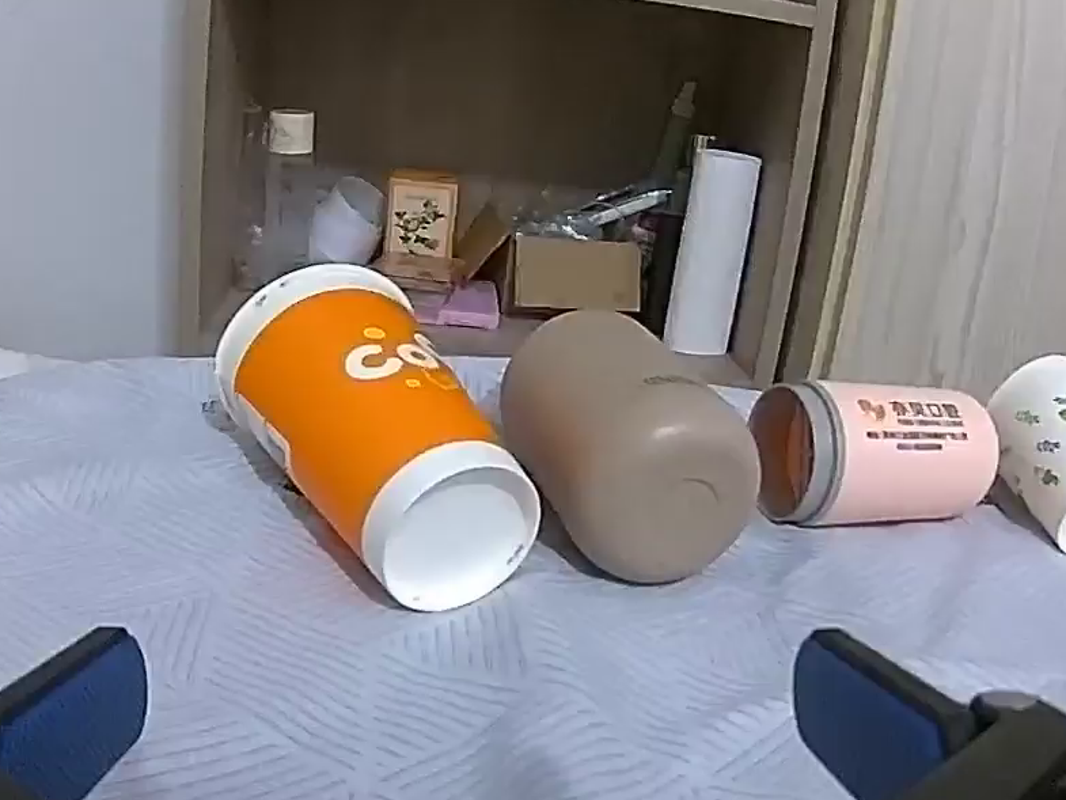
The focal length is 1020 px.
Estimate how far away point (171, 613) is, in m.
0.317
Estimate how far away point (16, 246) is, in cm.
111.8
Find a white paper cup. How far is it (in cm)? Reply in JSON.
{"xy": [1061, 454], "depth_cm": 41.1}
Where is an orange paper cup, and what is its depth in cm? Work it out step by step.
Position in the image: (329, 368)
Edges: (308, 499), (451, 374)
Size in pixels = √((451 − 308)² + (499 − 374)²) = 190 px
Real size ≈ 6.6 cm
Distance = focal length × real size ÷ size in pixels = 1020 × 6.6 ÷ 190 = 35.4 cm
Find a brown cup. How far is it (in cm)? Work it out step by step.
Position in the image: (638, 454)
Edges: (558, 513), (694, 376)
Size in pixels = √((694 − 558)² + (513 − 376)²) = 193 px
Real size ≈ 6.8 cm
Distance = focal length × real size ÷ size in pixels = 1020 × 6.8 ÷ 193 = 35.9 cm
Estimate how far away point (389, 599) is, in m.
0.338
